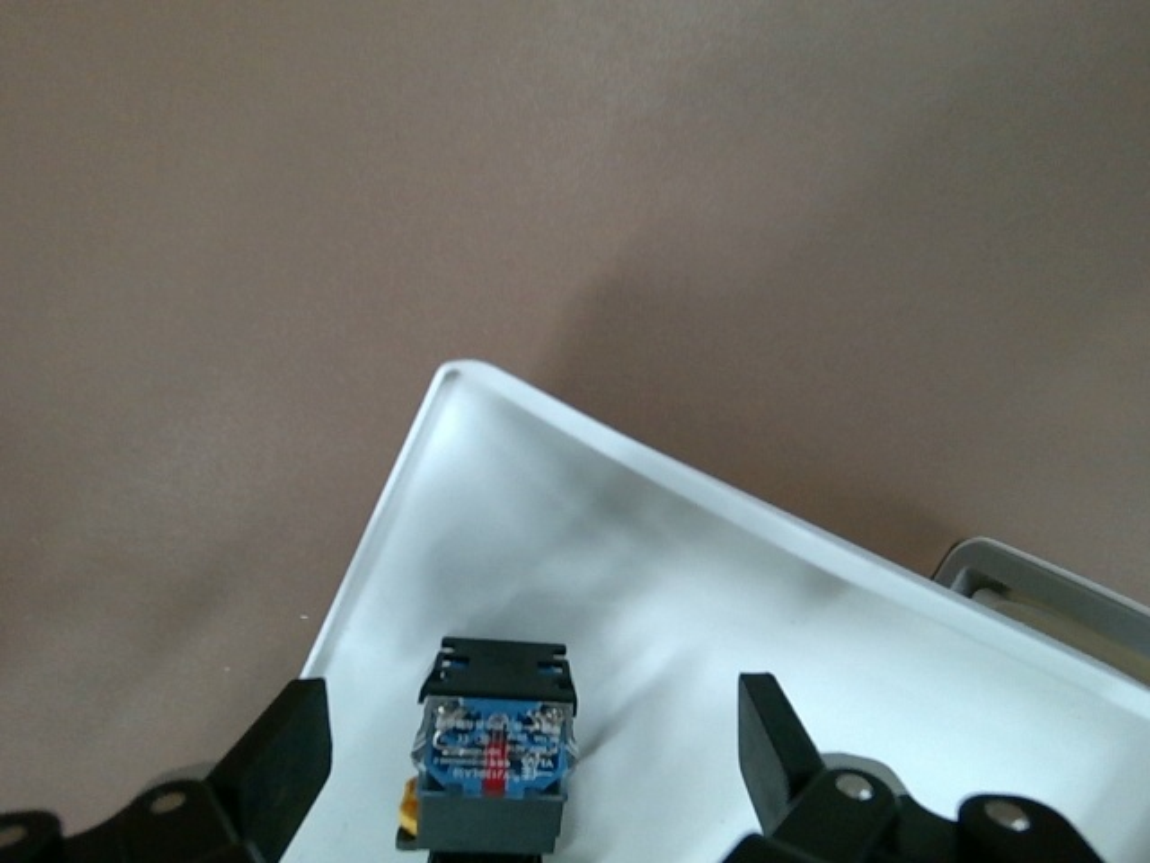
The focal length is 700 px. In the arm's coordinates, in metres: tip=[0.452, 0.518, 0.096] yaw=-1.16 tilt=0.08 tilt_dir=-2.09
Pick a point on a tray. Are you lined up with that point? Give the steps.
Tray: at (595, 522)
Going straight down, the gripper lands at: (534, 603)
Offset right in the picture ≈ 0.018 m
Offset up in the picture ≈ 0.027 m
Picture right, in the arm's axes = (cos(yaw), sin(yaw)) = (cos(-1.16), sin(-1.16)) = (0.399, -0.917)
Picture up, in the arm's axes = (-sin(yaw), cos(yaw)) = (0.917, 0.399)
Move = offset right × picture right + offset up × picture up = 0.018 × (0.399, -0.917) + 0.027 × (0.917, 0.399) = (0.032, -0.006) m
New position = tip + move = (0.452, 0.518) + (0.032, -0.006) = (0.484, 0.512) m
Distance to move = √(0.032² + (-0.006)²) = 0.033 m
Lined up (within 0.02 m)? 0.033 ≥ 0.02, so no
